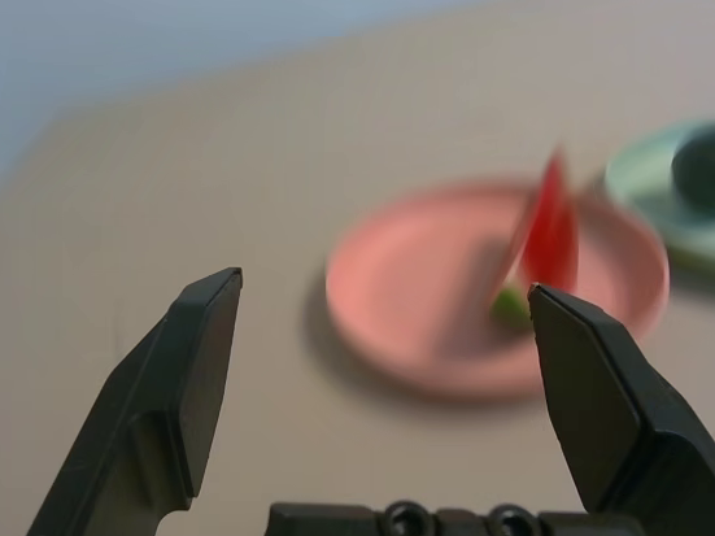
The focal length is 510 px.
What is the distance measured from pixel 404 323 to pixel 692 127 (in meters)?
0.250

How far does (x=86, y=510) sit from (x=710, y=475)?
83 mm

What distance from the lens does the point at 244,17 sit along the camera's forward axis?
0.689 metres

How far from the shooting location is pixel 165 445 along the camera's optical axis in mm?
84

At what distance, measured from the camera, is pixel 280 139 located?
20.13 inches

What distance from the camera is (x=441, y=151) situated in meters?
0.425

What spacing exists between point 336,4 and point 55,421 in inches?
24.78

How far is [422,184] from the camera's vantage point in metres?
0.392

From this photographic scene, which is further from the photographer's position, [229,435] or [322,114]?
[322,114]

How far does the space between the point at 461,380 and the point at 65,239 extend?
39.1cm

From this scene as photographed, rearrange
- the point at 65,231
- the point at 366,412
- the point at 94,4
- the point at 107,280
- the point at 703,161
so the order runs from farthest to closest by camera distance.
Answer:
the point at 94,4
the point at 65,231
the point at 107,280
the point at 703,161
the point at 366,412

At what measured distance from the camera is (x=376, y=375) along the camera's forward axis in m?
0.268

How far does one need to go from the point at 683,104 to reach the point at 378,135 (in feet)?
0.796

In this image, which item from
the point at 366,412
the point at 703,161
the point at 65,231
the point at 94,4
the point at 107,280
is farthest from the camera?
the point at 94,4

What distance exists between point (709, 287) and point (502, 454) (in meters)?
0.147

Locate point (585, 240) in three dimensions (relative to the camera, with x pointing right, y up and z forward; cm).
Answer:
(13.3, 1.6, 30.1)

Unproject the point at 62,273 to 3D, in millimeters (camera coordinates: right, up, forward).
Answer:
(-242, -4, 413)

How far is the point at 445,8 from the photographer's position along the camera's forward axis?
72.1 cm

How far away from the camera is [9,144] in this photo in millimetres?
686

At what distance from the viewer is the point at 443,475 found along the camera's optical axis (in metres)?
0.218

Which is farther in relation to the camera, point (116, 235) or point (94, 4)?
point (94, 4)

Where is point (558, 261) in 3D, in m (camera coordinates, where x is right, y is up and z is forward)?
(0.110, 0.004, 0.283)
